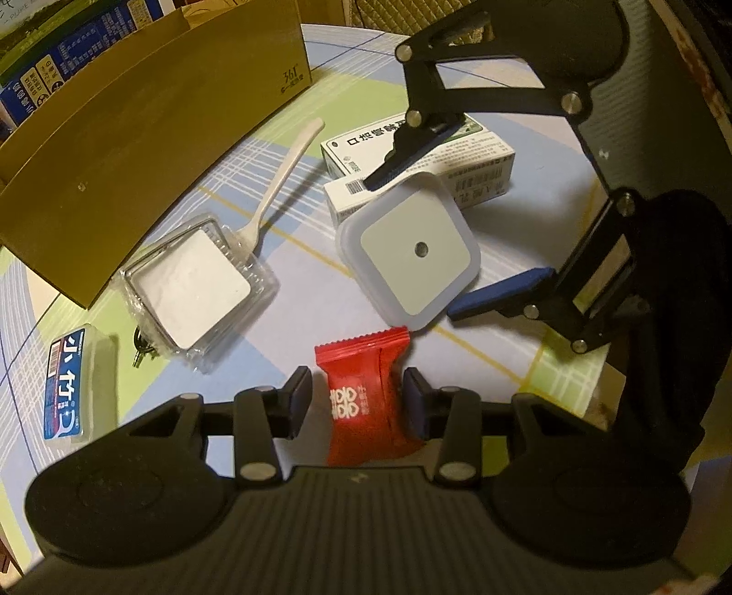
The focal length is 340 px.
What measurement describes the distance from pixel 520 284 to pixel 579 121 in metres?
0.073

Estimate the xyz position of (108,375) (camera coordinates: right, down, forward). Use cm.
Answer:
(-17.2, 5.8, 18.3)

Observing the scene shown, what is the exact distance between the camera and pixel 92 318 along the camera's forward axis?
0.719ft

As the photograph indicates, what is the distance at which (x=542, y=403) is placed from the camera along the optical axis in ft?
0.290

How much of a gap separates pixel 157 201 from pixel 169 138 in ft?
0.181

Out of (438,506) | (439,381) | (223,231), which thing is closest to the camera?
(438,506)

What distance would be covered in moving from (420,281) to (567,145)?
0.227 m

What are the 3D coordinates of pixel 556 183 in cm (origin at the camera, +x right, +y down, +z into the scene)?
(15.8, -8.5, 22.9)

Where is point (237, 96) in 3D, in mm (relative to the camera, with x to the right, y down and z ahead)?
(-112, -180, 265)

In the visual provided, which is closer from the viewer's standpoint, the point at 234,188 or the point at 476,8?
the point at 476,8

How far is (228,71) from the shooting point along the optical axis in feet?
0.785

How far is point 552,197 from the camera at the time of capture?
223mm

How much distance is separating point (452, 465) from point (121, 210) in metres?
0.280

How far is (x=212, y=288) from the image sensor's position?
183 mm

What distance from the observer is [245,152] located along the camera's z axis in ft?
0.956

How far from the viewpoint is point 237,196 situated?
0.261 m

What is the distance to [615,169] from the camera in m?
0.085

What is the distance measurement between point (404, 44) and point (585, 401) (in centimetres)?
19.4

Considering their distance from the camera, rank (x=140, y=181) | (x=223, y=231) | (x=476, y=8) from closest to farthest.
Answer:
(x=476, y=8) < (x=223, y=231) < (x=140, y=181)

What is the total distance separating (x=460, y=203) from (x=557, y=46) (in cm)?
14.2

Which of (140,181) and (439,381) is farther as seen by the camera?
(140,181)

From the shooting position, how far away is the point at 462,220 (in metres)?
0.172

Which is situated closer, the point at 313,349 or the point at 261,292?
the point at 313,349
